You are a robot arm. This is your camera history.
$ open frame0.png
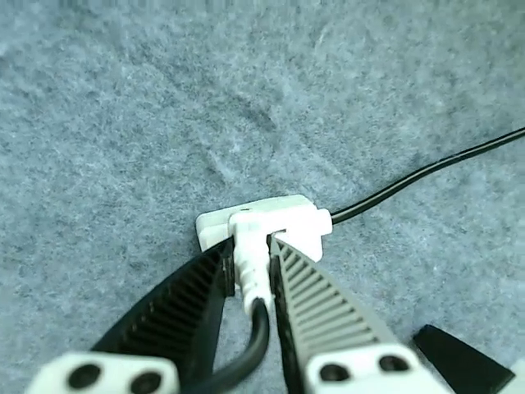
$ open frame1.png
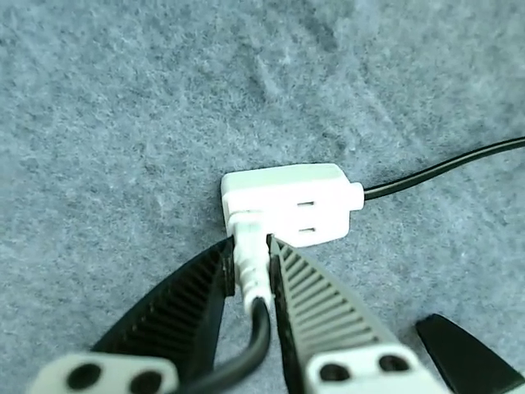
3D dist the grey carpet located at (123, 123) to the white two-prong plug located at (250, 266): 81 mm
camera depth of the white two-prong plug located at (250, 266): 122 mm
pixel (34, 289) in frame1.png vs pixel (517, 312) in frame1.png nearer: pixel (34, 289) in frame1.png
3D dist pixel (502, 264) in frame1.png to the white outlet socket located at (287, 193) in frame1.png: 143 mm
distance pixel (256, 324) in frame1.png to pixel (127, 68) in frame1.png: 108 mm
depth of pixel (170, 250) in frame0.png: 165 mm
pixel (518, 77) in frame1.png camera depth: 167 mm
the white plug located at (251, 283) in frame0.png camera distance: 116 mm
